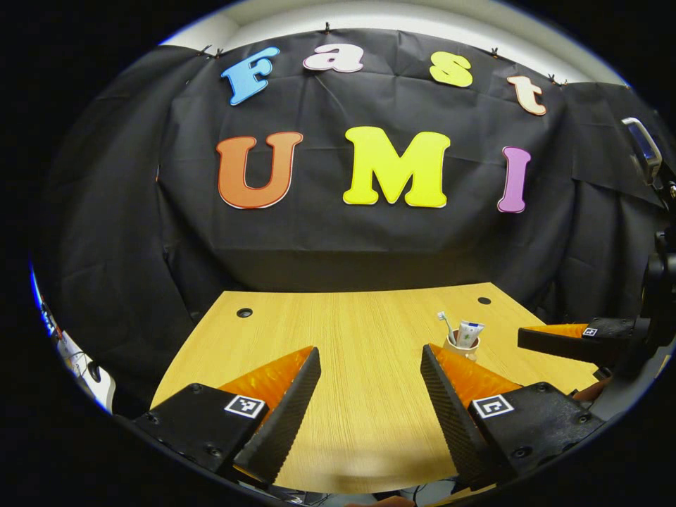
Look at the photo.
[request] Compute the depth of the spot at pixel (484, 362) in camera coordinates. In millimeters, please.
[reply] 380
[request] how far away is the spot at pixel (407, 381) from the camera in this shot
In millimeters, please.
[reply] 372
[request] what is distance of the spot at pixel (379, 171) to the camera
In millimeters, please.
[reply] 642
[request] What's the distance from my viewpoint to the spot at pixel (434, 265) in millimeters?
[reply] 734
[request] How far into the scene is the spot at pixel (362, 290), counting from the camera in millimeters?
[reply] 758
